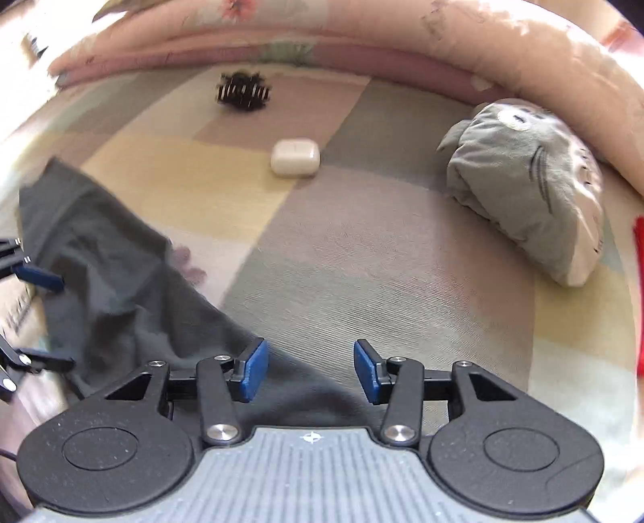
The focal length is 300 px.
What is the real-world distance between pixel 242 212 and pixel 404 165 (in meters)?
0.175

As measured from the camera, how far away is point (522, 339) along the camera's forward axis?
0.628 feet

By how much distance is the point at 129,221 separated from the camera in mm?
259

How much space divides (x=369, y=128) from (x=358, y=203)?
14.1 centimetres

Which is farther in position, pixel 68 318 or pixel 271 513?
pixel 68 318

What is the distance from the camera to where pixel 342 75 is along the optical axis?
17.00 inches

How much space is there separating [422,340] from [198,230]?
207mm

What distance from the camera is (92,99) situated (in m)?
0.500

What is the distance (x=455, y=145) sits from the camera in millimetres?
243

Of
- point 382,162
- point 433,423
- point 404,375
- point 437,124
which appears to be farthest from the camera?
point 437,124

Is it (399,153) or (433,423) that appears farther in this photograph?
(399,153)

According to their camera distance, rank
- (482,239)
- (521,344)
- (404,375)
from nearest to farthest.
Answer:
1. (404,375)
2. (521,344)
3. (482,239)

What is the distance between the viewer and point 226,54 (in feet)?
1.529

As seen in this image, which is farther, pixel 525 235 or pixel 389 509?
pixel 525 235

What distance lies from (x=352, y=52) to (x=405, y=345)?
0.463 m

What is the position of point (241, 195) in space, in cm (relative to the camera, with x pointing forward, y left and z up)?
(27.3, 6.8, 7.8)

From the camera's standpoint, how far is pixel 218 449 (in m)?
0.051

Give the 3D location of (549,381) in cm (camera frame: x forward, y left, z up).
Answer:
(17.2, -18.7, -8.3)

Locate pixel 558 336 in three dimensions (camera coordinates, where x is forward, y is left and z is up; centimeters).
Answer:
(19.0, -21.0, -5.0)

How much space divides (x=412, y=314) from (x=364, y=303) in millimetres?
36

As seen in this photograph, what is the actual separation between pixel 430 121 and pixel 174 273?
36.3 cm

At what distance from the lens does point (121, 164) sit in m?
0.321

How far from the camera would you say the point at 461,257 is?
23.0 centimetres
